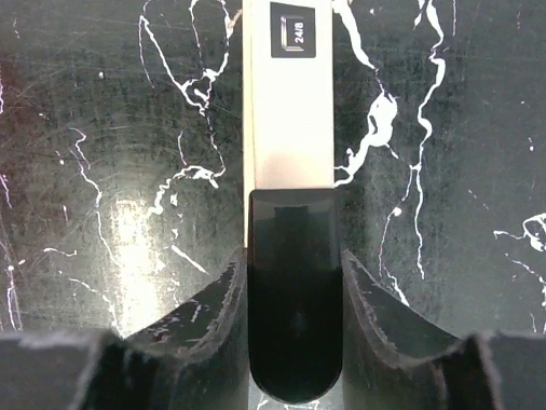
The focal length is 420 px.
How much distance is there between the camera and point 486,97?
0.163 meters

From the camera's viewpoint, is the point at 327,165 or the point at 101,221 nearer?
the point at 327,165

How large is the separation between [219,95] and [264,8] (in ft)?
0.142

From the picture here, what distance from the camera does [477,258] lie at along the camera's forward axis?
0.580ft

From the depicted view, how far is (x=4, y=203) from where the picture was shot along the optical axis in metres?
0.176

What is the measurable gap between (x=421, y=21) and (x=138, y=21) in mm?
107

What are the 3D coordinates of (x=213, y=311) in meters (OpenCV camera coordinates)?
(-0.013, 0.023, 0.092)

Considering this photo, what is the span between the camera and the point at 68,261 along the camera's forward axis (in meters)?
0.181

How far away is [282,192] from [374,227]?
2.53 inches

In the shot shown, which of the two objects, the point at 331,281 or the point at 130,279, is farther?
the point at 130,279

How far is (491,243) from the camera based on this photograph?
17.5 centimetres

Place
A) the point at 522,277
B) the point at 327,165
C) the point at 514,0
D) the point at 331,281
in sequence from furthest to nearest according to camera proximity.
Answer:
the point at 522,277 > the point at 514,0 > the point at 327,165 > the point at 331,281

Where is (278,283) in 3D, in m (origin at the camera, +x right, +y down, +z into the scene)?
(0.002, 0.022, 0.118)

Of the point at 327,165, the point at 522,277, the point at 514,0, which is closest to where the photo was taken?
the point at 327,165

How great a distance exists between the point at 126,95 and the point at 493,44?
14.4cm

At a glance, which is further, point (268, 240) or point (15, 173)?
point (15, 173)

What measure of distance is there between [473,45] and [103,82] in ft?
0.472

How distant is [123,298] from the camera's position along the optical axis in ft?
0.602

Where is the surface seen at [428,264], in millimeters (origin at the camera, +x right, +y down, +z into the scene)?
(67, 26, 178)

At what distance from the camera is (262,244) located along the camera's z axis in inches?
4.72

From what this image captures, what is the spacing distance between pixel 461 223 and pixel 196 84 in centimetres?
12.2

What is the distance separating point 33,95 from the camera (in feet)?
0.549

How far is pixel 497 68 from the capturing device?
0.161 m
